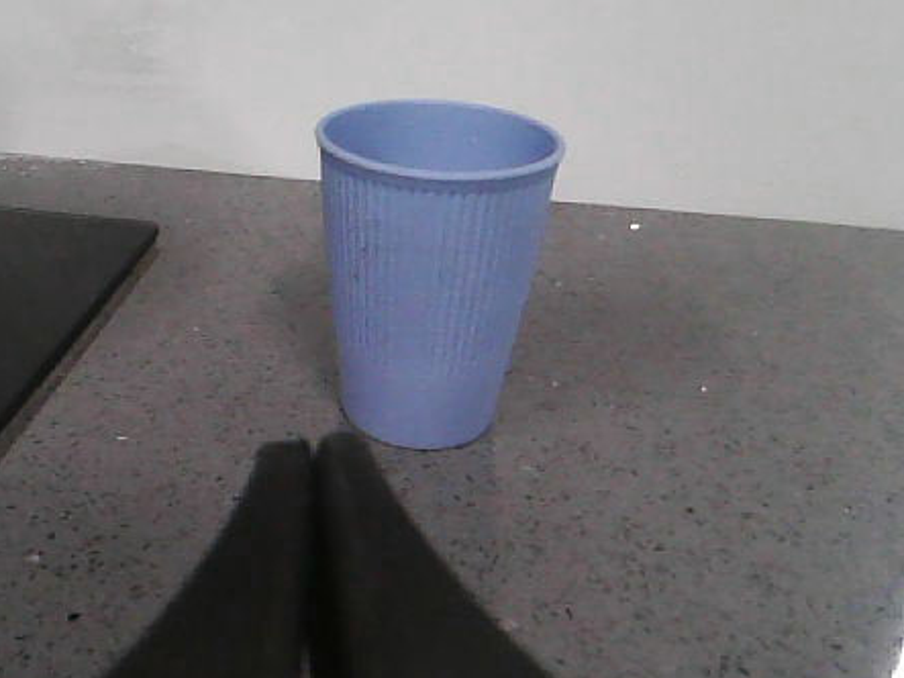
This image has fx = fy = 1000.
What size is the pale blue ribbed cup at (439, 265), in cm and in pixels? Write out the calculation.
Physical size ≈ 12.4 cm
Opposite edges: (439, 101), (439, 446)
Apparent size = 446 − 101 = 345 px
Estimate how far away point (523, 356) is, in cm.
41.5
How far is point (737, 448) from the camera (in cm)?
36.1
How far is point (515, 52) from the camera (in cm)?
55.0
